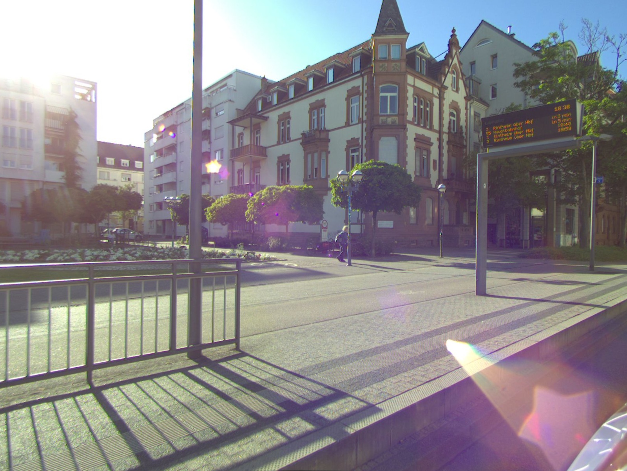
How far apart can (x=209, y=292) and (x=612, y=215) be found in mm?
55979

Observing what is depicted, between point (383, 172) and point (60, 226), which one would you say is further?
point (60, 226)

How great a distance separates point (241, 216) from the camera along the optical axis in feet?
107

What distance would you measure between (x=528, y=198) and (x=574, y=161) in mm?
13249

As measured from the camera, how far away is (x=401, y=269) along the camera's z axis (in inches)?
573

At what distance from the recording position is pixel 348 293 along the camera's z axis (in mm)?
8319

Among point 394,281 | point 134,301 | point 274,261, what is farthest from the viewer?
point 274,261

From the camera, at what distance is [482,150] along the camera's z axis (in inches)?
312

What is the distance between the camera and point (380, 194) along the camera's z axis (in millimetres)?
19658

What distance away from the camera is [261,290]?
924 cm

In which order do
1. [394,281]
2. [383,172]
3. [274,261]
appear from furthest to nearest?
[383,172] → [274,261] → [394,281]

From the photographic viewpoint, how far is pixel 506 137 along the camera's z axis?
7.65m

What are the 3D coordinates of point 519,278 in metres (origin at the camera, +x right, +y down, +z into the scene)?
(5.46, 1.11, 10.46)

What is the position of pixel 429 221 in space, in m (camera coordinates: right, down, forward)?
(9.76, -1.13, 32.95)

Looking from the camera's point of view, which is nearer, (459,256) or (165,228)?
(459,256)

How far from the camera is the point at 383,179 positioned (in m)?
19.7

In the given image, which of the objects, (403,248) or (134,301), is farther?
(403,248)

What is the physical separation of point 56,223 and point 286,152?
2980cm

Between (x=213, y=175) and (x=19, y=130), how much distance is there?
21.0 metres

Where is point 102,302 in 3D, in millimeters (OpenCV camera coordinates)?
(-4432, 1344, 8064)

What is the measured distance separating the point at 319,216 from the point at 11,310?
22.3 metres

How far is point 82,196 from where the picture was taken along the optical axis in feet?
90.1

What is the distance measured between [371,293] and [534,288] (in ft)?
11.8
